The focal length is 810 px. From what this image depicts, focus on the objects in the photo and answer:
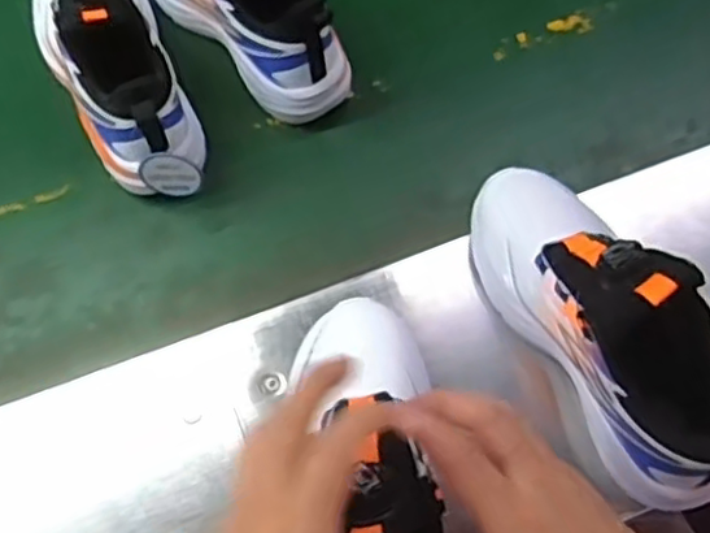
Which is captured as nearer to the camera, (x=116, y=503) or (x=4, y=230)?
(x=116, y=503)

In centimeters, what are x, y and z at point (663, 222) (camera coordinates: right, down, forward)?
(23.5, -3.2, 61.0)

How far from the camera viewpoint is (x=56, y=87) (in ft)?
2.379

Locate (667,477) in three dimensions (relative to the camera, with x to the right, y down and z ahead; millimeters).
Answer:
(195, 132, 486)

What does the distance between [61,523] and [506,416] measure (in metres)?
0.307

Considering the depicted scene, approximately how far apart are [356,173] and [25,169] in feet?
0.913

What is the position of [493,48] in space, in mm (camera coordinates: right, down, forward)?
(123, -188, 724)

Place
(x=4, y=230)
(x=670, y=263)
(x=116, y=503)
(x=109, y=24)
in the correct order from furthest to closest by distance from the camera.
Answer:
(x=4, y=230) > (x=109, y=24) > (x=116, y=503) > (x=670, y=263)

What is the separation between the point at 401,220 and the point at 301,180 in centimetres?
9.3

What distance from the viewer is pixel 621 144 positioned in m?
0.664

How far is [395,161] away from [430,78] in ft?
0.289

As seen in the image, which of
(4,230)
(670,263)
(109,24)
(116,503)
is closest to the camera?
(670,263)

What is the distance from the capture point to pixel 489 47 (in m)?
0.725

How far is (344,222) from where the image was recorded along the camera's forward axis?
66.0 centimetres

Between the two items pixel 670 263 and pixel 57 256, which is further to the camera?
pixel 57 256

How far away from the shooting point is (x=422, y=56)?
28.81 inches

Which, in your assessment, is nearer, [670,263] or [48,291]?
[670,263]

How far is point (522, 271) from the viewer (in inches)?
21.21

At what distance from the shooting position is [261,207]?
0.670m

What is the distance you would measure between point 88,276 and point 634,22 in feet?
1.689

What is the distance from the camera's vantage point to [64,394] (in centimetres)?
59.0

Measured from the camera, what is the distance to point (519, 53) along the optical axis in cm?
71.7

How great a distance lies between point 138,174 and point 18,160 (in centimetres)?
13.0
